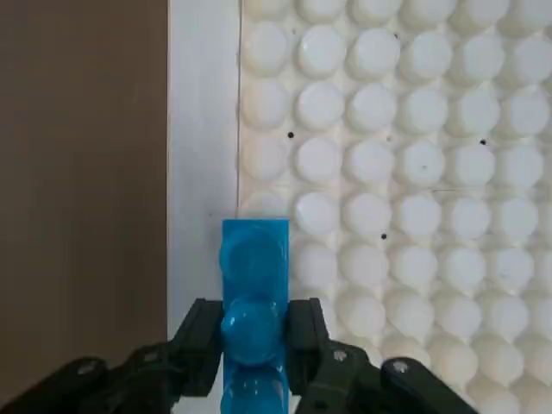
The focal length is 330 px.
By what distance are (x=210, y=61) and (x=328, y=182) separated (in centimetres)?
10.3

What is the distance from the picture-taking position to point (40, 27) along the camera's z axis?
8.08 inches

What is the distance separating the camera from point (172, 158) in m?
0.21

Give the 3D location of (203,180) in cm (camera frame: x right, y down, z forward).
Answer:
(-4.7, -1.9, 21.1)

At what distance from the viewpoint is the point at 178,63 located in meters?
0.20

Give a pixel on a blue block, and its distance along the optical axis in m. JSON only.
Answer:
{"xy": [254, 276], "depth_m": 0.127}

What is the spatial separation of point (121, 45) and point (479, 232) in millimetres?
252

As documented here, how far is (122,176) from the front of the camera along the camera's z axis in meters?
0.21

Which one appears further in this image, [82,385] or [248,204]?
[248,204]

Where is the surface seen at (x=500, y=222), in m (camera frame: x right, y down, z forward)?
(0.137, 0.007, 0.205)

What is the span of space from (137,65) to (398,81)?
16.2 centimetres

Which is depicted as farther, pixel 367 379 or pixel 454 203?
pixel 454 203

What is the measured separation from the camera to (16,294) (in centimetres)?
21.9

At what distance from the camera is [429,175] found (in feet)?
0.65

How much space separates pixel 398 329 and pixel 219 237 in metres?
0.13

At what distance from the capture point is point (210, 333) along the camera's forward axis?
0.11 m

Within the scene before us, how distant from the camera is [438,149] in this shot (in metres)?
0.20

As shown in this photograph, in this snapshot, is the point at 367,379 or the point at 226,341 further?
the point at 226,341
